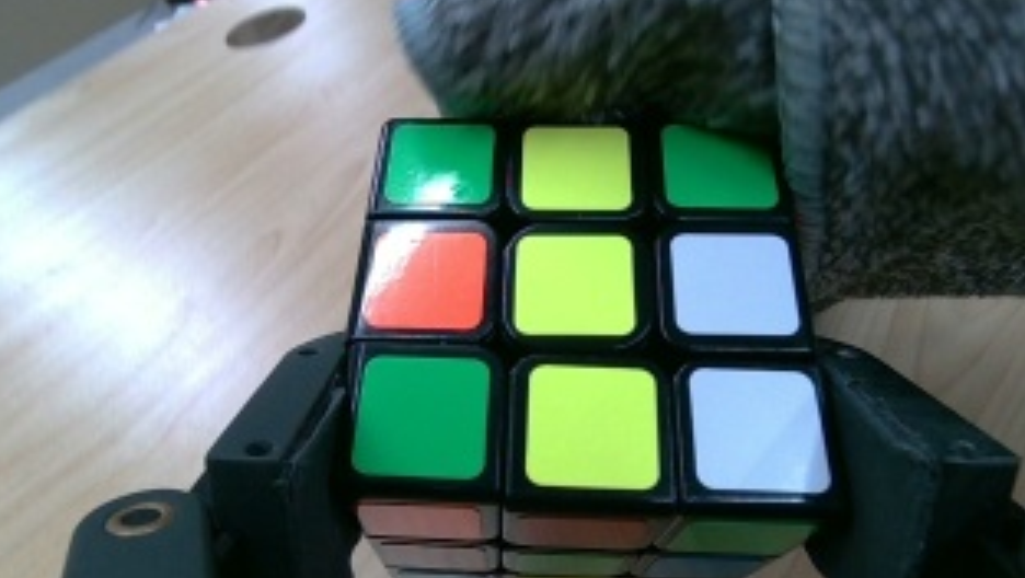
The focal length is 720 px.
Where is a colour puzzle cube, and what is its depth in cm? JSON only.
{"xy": [592, 444], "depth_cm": 7.1}
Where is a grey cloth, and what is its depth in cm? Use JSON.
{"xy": [977, 100], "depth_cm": 8.8}
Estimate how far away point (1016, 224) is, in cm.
9.7
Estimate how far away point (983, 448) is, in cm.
6.1
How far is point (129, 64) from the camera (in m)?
0.415
